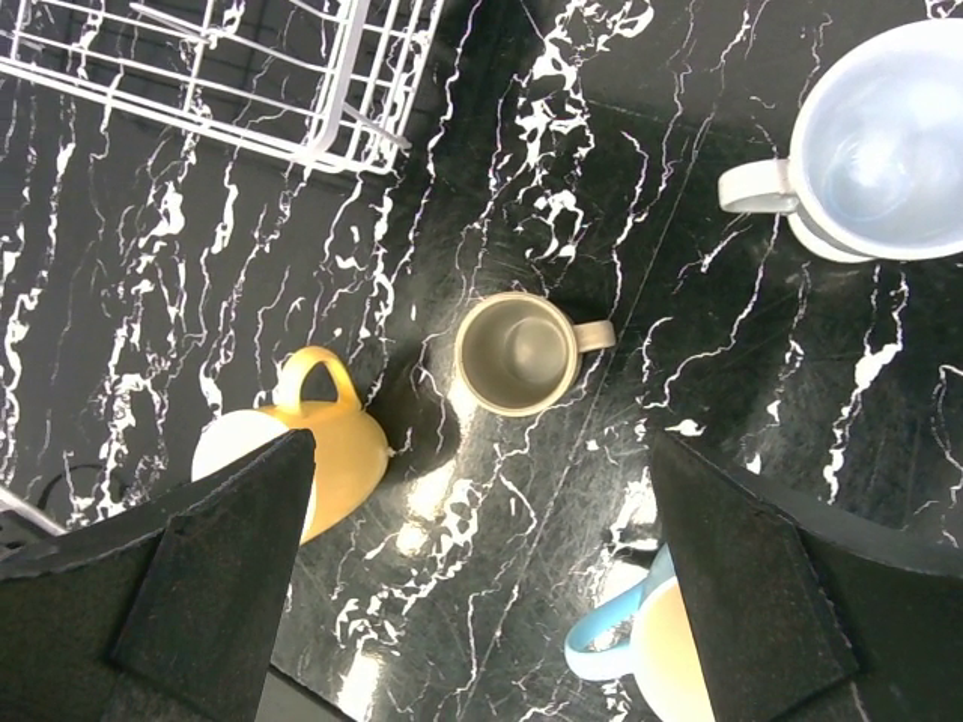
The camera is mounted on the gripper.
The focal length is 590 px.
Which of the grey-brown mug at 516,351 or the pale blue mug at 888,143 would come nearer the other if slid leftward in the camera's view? The pale blue mug
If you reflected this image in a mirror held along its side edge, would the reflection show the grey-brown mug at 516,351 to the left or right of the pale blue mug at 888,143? Right
